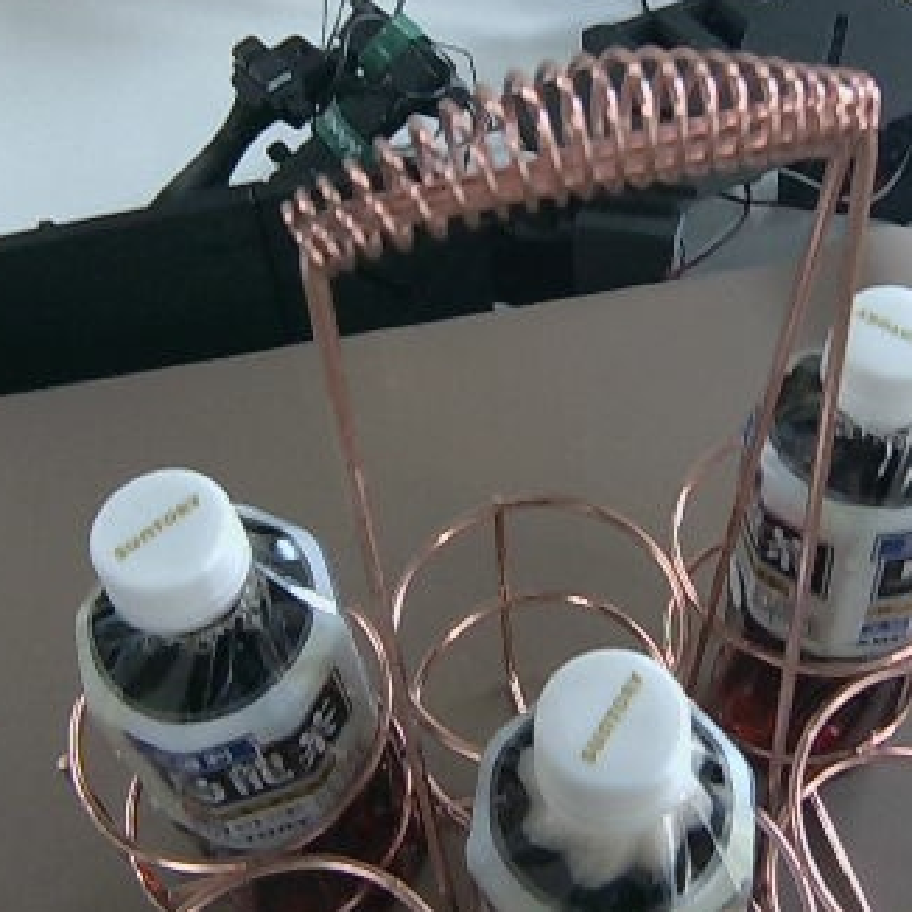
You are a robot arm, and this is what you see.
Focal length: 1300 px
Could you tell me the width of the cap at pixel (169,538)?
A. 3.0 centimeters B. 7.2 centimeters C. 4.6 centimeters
A
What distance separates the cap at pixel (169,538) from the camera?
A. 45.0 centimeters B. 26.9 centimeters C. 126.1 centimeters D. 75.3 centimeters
B
